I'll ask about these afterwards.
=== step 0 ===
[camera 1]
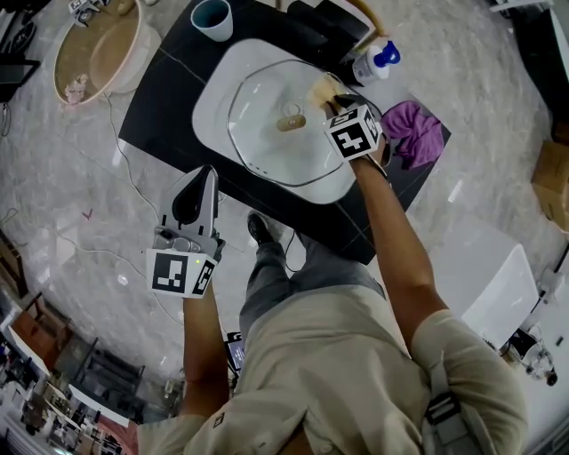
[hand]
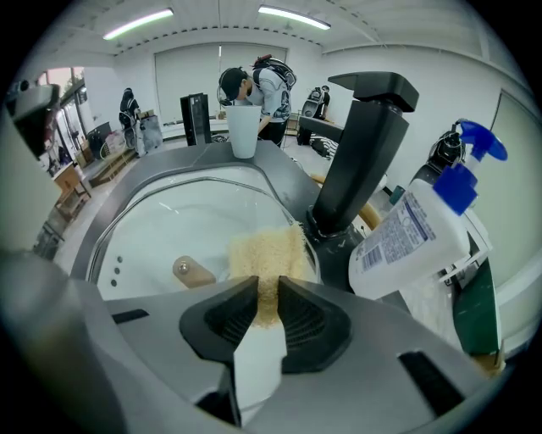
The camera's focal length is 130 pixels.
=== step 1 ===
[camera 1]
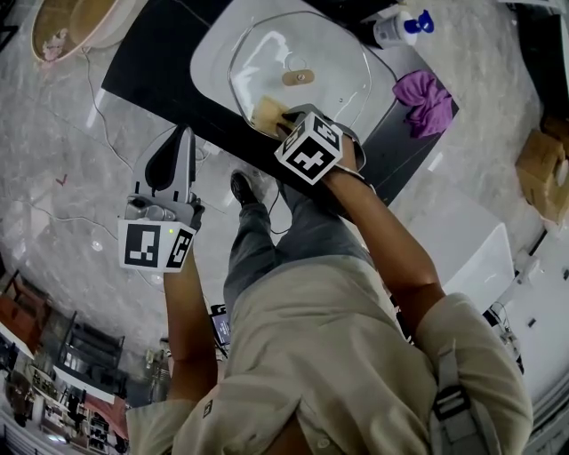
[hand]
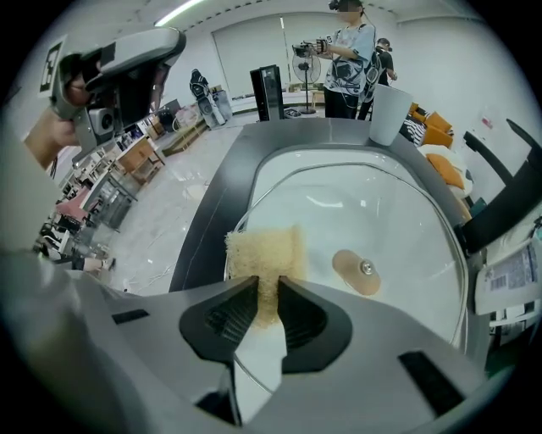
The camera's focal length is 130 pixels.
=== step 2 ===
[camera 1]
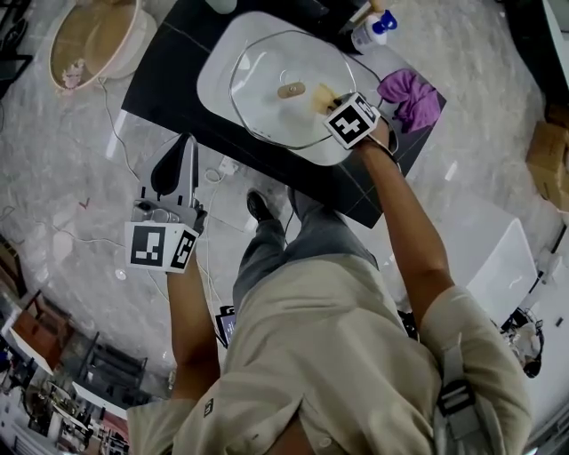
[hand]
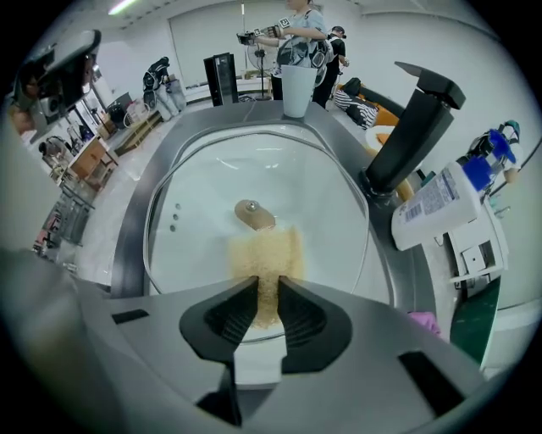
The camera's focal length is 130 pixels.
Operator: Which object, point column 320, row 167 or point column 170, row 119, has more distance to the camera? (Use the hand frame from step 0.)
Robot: point column 170, row 119
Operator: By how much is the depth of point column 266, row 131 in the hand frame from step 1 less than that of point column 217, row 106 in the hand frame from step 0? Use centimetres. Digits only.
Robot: 253
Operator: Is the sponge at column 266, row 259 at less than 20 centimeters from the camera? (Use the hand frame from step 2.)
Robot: Yes.
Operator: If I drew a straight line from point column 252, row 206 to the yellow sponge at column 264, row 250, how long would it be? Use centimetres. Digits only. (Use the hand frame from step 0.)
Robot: 12
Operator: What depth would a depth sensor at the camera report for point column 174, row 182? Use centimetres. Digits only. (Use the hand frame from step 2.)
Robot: 19
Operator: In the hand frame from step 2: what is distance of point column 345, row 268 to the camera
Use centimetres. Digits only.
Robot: 14
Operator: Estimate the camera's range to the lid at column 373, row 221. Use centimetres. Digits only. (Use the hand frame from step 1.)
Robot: 15
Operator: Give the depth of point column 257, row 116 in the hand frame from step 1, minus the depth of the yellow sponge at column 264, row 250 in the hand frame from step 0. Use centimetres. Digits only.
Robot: 270
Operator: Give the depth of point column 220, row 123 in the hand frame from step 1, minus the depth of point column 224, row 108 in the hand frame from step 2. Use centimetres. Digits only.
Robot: 249
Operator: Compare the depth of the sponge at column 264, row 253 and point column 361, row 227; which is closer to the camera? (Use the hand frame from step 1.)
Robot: sponge at column 264, row 253
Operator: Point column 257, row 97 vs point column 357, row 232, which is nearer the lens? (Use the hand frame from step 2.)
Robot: point column 357, row 232
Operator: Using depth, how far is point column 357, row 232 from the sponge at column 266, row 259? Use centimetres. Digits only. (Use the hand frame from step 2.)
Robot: 14
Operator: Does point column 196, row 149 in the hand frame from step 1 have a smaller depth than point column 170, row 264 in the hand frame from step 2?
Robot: No.
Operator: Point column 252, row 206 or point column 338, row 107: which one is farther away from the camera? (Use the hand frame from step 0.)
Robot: point column 338, row 107
